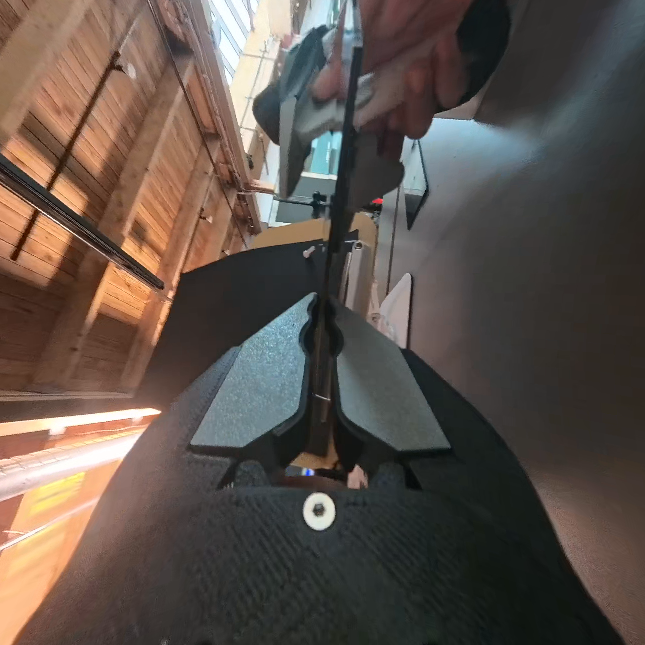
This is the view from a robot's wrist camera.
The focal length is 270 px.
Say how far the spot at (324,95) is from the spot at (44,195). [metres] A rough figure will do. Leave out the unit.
2.8
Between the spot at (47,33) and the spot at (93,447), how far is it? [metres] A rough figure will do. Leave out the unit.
3.3
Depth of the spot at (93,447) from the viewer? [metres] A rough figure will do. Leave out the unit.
2.4
